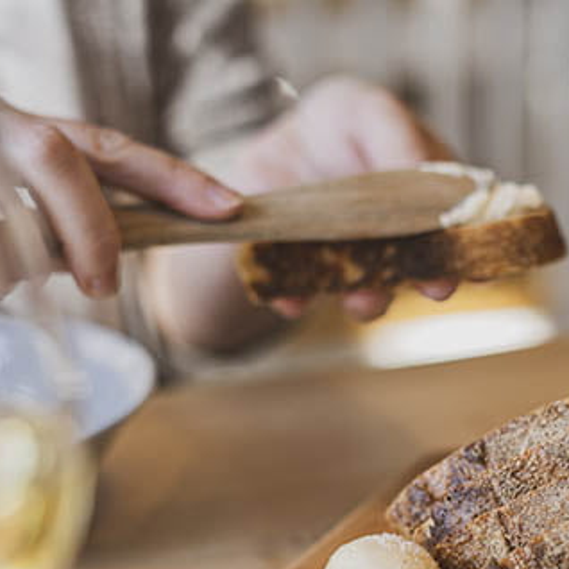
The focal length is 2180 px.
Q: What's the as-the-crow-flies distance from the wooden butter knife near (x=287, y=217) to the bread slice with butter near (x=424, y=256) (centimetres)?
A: 5.9
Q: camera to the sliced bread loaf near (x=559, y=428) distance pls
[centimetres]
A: 64.0
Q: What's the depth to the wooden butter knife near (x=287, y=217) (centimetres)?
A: 71.3
